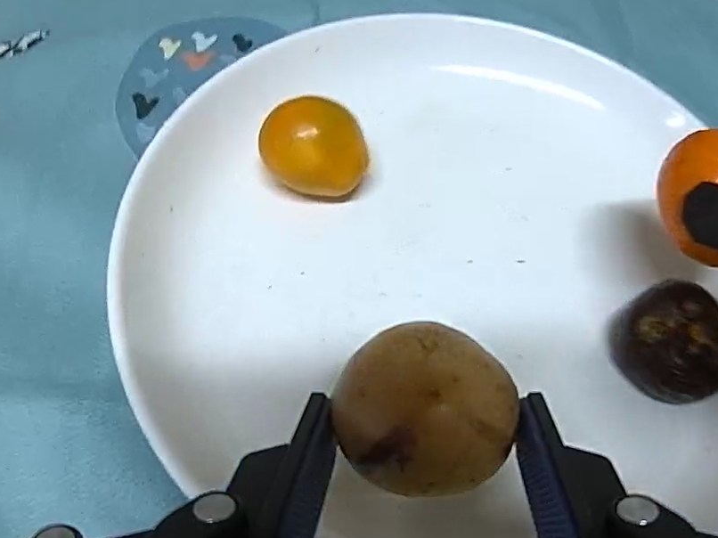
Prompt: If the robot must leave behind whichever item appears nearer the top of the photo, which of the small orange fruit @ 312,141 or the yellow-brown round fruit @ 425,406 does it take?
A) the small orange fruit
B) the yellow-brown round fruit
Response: B

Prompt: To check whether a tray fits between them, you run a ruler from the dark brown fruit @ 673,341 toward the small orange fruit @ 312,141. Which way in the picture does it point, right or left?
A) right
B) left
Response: B

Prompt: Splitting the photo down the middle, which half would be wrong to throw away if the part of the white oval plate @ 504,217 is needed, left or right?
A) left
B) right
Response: B

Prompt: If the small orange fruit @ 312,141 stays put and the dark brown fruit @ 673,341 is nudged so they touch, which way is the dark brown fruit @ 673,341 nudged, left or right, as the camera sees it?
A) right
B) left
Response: B

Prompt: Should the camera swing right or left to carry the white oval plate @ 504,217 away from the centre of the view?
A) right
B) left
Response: B

